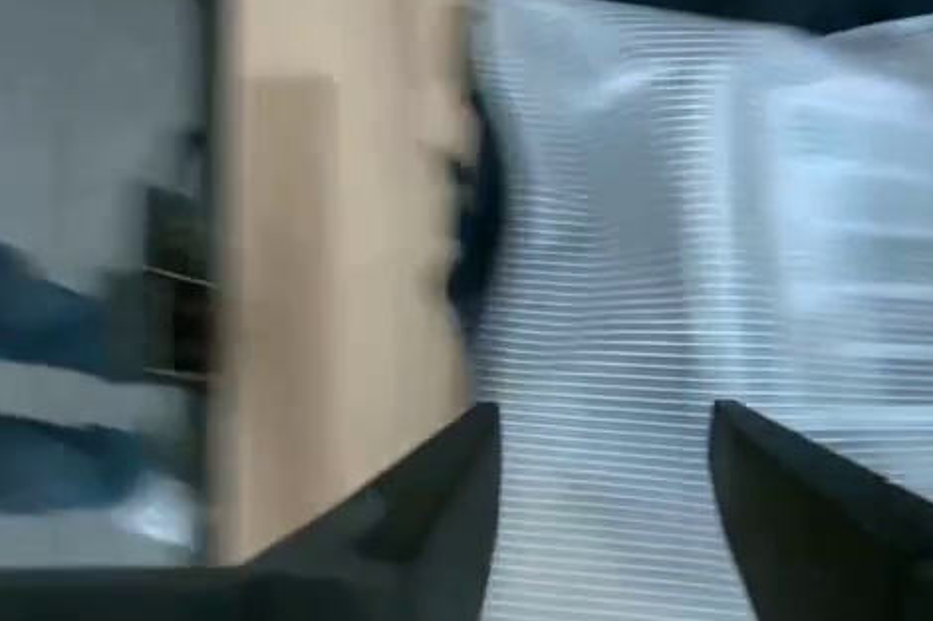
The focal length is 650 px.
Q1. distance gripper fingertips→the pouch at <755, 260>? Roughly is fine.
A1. 12 cm

